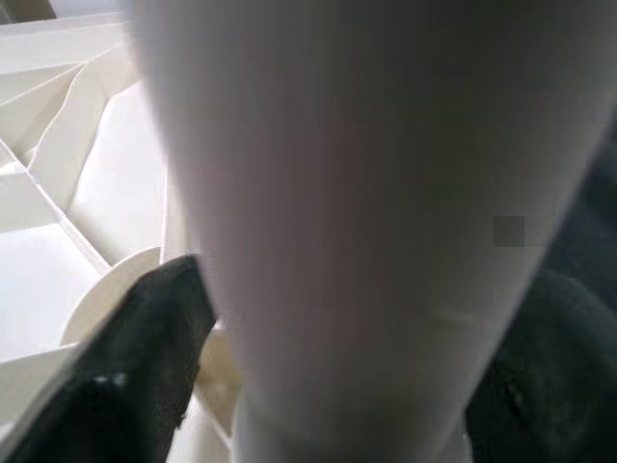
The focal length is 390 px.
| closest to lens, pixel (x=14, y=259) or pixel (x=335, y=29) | Pixel (x=335, y=29) |
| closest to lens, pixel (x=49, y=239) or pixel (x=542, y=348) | Pixel (x=542, y=348) |
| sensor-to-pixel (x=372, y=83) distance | 6.6cm |
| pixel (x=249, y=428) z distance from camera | 7.1cm |
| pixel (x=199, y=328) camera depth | 7.0cm |
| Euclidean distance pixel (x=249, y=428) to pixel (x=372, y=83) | 6.5cm |
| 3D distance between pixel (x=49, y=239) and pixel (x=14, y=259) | 1.6cm |
